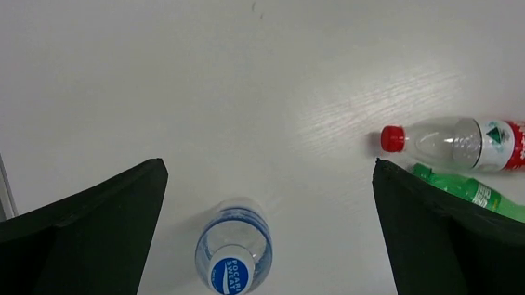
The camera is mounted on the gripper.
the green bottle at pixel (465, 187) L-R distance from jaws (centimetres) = right: 21.9
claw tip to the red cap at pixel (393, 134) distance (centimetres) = 30.3
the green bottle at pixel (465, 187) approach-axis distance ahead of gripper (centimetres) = 12.7
